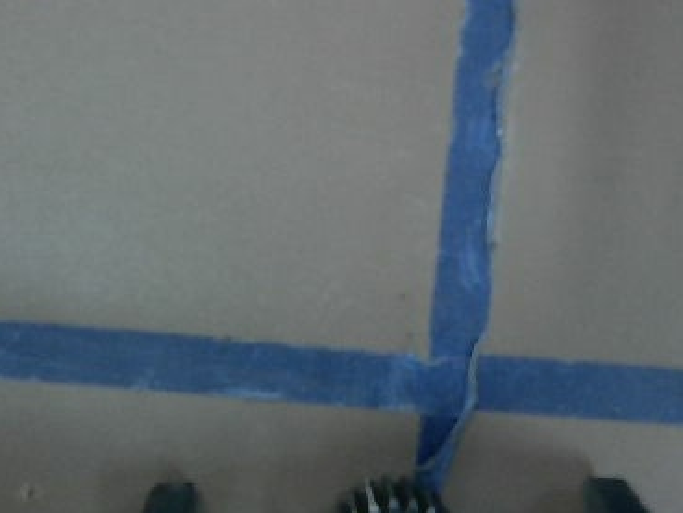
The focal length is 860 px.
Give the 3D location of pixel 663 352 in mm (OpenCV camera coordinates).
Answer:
(56, 17, 153)

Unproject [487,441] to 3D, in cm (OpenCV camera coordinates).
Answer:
(2.5, 3.2, 15.2)

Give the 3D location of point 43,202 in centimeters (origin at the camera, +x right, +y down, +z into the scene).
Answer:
(-5.0, -0.9, 14.2)

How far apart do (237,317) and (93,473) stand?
0.036m

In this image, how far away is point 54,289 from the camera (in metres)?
0.144

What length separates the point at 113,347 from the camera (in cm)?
14.6

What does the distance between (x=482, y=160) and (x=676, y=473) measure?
0.065 meters

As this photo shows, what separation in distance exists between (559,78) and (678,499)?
7.7 cm

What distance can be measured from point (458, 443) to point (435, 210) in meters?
0.041

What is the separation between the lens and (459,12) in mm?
143

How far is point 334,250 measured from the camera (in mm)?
147

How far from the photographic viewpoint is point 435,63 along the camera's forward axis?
0.144m

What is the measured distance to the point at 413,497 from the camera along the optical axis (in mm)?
146

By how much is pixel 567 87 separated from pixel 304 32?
4.6 cm

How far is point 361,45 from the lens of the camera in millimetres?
143

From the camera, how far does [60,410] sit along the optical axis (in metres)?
0.147

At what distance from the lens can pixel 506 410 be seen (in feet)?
0.498

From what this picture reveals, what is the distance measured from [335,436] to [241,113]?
0.189ft
